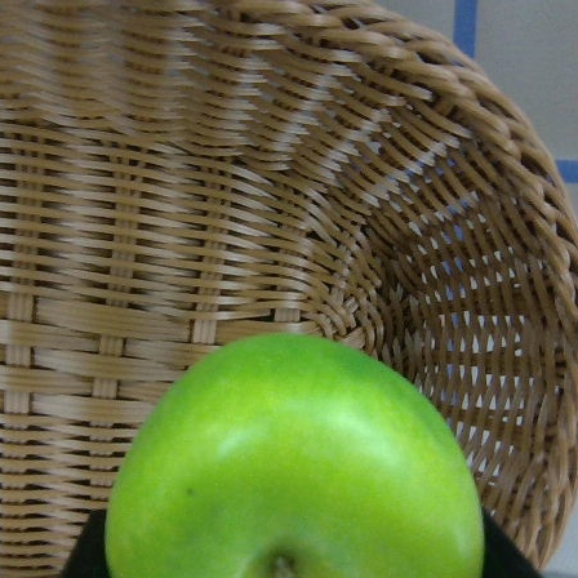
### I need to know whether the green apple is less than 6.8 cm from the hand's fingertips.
Yes.

